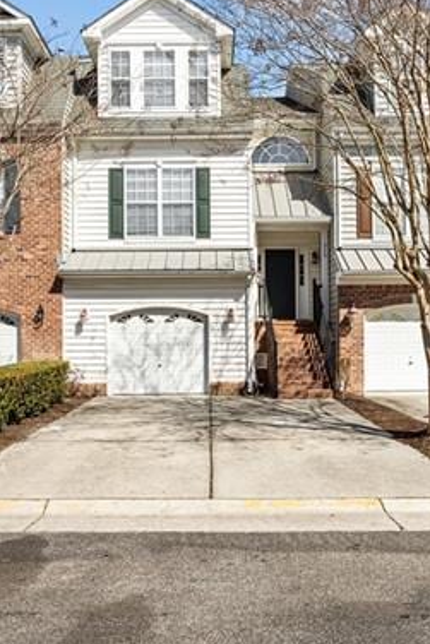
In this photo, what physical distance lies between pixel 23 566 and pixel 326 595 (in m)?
2.37

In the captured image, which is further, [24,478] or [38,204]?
[38,204]

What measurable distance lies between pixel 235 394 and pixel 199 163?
19.3ft

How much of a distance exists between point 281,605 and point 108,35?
54.9 feet

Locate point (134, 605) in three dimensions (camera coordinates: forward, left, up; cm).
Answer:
(461, 53, -186)

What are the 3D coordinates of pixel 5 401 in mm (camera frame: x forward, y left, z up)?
(11875, 3486, -1338)

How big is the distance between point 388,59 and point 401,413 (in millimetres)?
7143

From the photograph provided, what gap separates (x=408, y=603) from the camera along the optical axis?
4617 mm

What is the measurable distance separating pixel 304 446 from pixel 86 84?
12447 millimetres

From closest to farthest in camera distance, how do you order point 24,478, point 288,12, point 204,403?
1. point 24,478
2. point 288,12
3. point 204,403

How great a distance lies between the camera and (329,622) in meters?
4.30

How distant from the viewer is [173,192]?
1828 centimetres

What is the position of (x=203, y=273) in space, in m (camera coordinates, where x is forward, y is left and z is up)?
(17.38, 0.29, 1.17)

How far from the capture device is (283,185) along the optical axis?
20897 mm

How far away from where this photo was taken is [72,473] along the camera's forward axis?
29.4 feet

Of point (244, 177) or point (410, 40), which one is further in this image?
point (244, 177)

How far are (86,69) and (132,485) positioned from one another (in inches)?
580

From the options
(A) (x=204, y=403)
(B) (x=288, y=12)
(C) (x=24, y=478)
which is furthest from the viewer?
(A) (x=204, y=403)

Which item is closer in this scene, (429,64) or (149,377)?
(429,64)

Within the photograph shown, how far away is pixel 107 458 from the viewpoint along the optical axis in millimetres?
9932

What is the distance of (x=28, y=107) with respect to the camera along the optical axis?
13.0m

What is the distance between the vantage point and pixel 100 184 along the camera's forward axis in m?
18.4

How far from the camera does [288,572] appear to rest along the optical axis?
5291mm
